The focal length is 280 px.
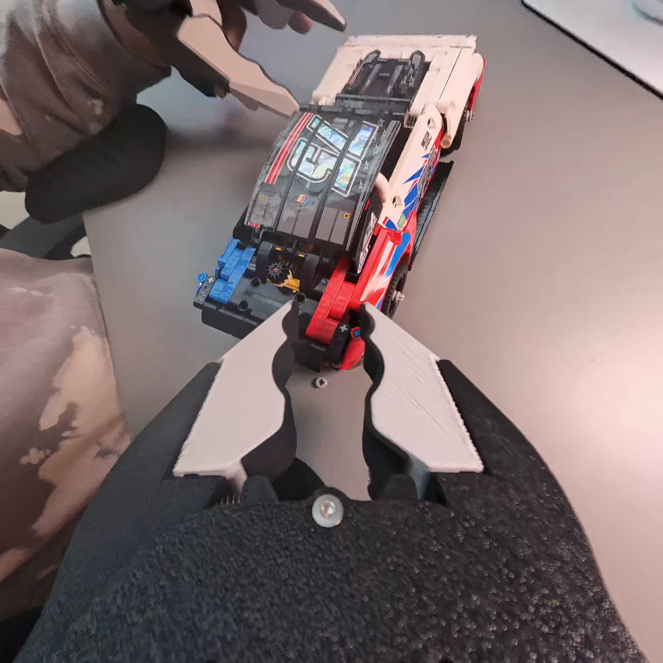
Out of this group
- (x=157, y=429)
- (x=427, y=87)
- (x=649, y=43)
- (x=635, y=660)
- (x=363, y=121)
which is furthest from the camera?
(x=649, y=43)

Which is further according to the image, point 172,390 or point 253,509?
point 172,390

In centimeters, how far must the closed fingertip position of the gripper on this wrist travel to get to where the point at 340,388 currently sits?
7.0

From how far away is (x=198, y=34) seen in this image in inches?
7.78

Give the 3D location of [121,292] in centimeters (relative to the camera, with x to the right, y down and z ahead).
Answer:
(-20.1, -3.7, 26.7)

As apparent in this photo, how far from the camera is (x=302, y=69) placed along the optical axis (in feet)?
1.000

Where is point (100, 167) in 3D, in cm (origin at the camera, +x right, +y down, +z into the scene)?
(-24.8, -17.6, 29.8)

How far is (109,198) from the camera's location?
30.4 cm

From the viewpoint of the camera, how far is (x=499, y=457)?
0.214 ft

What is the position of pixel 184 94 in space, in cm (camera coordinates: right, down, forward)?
(-17.9, -28.9, 33.8)

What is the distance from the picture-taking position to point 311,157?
0.165 meters

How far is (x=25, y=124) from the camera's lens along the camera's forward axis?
271 mm

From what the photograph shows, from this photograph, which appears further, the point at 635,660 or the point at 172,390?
the point at 172,390

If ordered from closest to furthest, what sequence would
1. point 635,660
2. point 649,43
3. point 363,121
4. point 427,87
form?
point 635,660 → point 363,121 → point 427,87 → point 649,43

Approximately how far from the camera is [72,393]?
0.720 feet

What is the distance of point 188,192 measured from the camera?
287 mm

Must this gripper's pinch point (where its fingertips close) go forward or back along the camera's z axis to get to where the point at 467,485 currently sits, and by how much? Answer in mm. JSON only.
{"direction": "back", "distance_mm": 93}

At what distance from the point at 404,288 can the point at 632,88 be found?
234 mm

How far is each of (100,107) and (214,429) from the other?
0.384 m

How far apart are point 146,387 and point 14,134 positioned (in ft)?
0.964

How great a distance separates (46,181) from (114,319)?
0.198 metres

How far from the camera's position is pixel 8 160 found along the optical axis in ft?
0.953

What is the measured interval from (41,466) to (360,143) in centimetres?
30.8

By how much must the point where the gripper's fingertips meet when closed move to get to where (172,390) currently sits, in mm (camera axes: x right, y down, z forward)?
(-128, 62, 71)

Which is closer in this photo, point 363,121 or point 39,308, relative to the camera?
point 363,121

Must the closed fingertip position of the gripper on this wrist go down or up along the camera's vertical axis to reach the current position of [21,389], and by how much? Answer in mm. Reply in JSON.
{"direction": "down", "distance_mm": 56}

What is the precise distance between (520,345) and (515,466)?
143 millimetres
